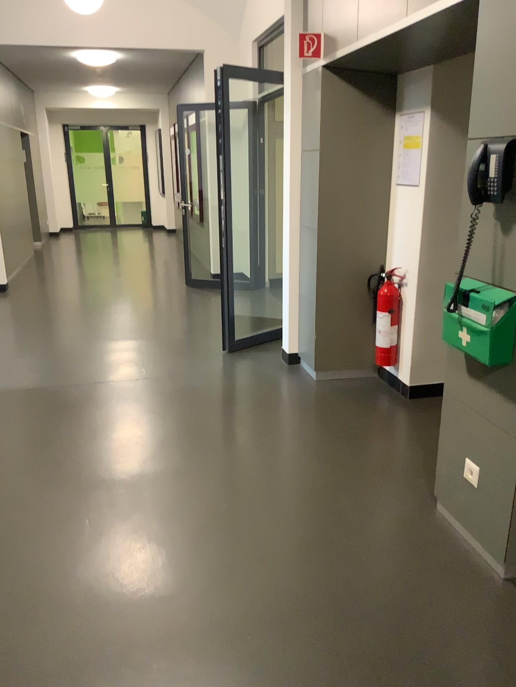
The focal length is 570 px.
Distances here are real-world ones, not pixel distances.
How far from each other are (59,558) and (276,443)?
1331 millimetres

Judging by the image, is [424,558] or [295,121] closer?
[424,558]

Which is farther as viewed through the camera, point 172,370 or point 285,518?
point 172,370

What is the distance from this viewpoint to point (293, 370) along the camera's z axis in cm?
437

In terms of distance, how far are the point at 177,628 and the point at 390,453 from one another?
156cm

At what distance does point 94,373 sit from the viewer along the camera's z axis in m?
4.27

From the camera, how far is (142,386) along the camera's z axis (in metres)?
4.01

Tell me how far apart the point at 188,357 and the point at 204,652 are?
2.94m

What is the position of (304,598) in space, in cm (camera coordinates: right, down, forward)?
(17, 95, 206)

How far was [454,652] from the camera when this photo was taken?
1843 mm

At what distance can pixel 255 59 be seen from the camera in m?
4.64

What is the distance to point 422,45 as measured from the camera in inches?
115

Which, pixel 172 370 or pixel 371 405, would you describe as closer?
pixel 371 405

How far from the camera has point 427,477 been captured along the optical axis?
112 inches

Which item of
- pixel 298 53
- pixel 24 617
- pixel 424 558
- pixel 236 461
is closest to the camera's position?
pixel 24 617

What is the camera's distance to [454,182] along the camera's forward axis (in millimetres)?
3348

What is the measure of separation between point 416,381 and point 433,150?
1468 millimetres

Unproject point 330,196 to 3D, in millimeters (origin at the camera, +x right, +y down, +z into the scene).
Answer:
(488, -930, 3795)

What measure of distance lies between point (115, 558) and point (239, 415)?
4.64ft

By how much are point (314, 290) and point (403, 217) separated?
0.76m

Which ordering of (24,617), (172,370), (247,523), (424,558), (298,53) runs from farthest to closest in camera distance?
(172,370) → (298,53) → (247,523) → (424,558) → (24,617)

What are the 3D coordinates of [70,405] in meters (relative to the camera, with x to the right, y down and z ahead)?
(-1.22, 0.45, 3.72)

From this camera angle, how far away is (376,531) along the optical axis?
2.43 meters
